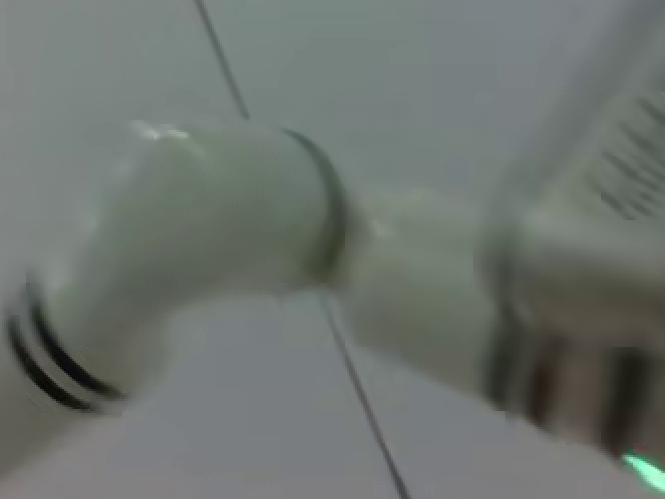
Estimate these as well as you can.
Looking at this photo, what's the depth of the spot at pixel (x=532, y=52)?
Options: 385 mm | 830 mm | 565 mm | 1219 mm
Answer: 830 mm
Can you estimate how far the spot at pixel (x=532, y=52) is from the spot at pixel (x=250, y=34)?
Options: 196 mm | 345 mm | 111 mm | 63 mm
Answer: 196 mm
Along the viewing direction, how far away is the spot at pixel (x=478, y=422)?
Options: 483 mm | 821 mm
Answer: 821 mm
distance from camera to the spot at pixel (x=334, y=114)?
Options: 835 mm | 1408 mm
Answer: 835 mm
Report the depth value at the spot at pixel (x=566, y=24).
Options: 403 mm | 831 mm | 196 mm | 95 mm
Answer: 831 mm
